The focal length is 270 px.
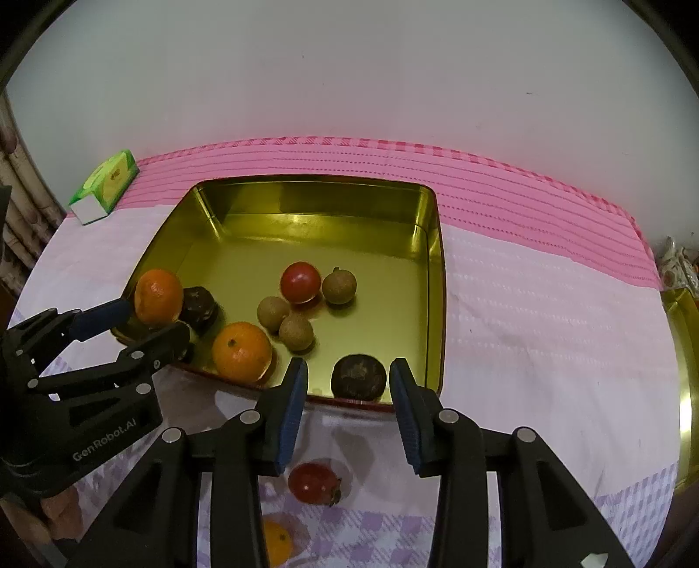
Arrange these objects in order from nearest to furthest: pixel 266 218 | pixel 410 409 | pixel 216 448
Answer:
pixel 216 448, pixel 410 409, pixel 266 218

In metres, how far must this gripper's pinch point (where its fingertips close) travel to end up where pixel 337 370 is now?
0.032

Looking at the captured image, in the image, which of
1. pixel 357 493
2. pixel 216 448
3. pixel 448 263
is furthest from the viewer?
pixel 448 263

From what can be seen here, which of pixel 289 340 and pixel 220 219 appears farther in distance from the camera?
pixel 220 219

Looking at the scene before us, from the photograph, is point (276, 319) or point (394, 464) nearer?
point (394, 464)

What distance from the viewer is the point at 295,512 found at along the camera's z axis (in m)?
0.127

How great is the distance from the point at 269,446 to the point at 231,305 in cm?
16.2

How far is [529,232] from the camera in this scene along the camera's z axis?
24.0 centimetres

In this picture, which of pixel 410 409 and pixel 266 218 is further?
pixel 266 218

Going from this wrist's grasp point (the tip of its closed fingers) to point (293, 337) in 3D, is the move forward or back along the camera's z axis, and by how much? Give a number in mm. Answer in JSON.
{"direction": "forward", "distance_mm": 41}

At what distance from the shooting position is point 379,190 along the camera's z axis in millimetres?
215

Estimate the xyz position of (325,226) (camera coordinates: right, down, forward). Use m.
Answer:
(-0.021, -0.065, 0.247)

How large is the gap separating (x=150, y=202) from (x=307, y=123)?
0.859ft

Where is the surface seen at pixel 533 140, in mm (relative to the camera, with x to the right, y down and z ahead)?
(255, -214, 257)

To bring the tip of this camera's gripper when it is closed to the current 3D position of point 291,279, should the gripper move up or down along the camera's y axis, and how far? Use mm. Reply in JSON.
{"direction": "up", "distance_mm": 48}

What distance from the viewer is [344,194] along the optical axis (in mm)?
226

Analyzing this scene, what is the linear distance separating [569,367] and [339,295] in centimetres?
20.3

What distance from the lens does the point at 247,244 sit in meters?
0.241

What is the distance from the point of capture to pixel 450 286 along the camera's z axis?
20.8cm

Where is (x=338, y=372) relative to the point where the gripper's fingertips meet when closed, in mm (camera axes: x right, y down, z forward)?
(-6, 10, 28)

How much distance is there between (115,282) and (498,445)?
0.364 meters

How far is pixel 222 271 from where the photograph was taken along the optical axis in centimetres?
22.6

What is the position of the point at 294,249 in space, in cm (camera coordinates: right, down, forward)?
(-4.7, -4.1, 23.4)

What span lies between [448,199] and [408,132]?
0.427 ft

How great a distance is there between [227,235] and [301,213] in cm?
7.9

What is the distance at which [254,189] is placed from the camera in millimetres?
233

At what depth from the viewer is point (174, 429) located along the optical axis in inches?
2.57
